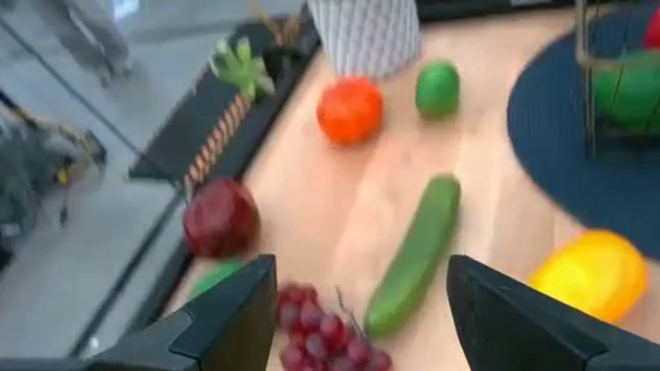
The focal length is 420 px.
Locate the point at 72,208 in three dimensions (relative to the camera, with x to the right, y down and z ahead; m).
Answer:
(-1.365, 0.121, 2.175)

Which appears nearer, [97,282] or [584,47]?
[584,47]

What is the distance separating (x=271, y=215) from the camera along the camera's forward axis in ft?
1.54

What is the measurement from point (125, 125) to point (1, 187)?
76.3 cm

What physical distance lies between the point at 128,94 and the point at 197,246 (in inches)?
112.62

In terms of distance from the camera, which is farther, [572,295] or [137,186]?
[137,186]

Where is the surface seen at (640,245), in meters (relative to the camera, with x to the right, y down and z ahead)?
(0.237, 0.046, 0.319)

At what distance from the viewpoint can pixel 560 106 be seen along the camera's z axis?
43.7 centimetres

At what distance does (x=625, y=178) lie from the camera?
0.36 meters

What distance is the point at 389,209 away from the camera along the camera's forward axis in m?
0.42

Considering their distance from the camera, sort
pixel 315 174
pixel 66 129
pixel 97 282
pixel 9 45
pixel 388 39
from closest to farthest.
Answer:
pixel 315 174 < pixel 388 39 < pixel 97 282 < pixel 66 129 < pixel 9 45

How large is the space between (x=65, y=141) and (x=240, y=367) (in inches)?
121.37

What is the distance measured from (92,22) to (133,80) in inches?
26.37

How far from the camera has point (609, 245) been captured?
0.28 metres

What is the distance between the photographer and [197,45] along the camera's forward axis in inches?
120.30

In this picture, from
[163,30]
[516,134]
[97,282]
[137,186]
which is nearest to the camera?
[516,134]

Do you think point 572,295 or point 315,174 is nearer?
point 572,295

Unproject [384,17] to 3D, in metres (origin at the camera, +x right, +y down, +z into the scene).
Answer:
(0.065, -0.201, 0.511)

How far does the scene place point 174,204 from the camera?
193.2 centimetres

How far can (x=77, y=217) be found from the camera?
210.4 centimetres

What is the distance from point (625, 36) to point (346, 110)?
0.32 meters

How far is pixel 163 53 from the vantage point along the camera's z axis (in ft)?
10.41

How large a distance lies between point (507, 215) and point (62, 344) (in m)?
1.79
